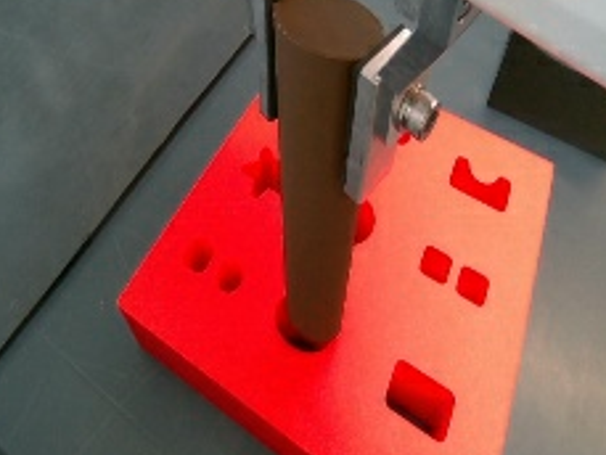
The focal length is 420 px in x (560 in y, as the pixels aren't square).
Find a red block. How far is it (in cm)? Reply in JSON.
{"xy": [406, 427], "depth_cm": 22.6}
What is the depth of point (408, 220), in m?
0.288
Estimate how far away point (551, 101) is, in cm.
37.7
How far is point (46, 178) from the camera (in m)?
0.314
